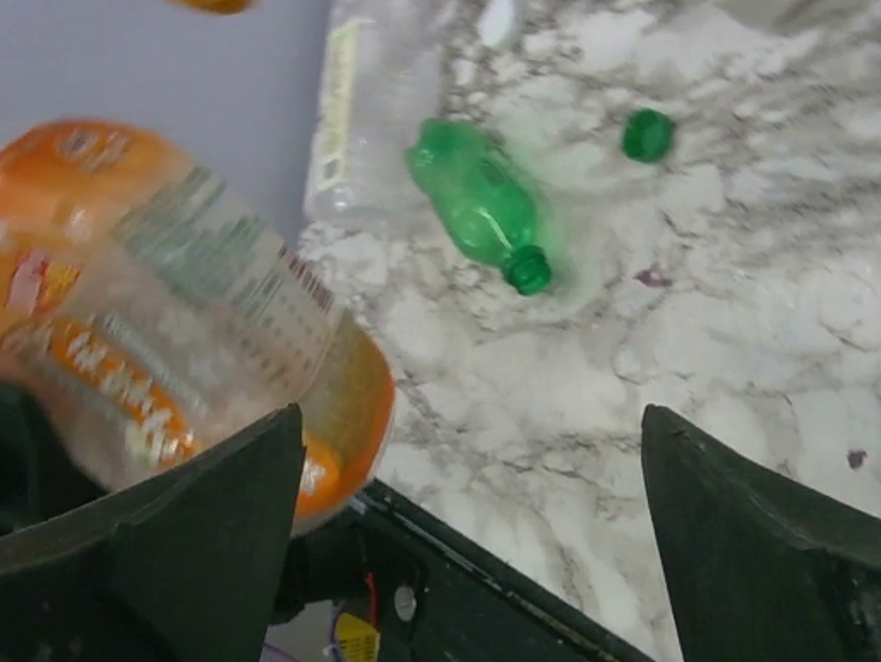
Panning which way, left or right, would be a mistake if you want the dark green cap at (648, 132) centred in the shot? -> left
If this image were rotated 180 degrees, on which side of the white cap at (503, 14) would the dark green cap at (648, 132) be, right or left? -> left
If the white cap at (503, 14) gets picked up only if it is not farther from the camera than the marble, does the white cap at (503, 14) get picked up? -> no
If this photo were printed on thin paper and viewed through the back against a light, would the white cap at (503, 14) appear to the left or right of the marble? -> right
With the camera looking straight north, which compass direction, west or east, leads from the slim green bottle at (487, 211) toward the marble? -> east
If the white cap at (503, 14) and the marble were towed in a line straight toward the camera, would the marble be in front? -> yes
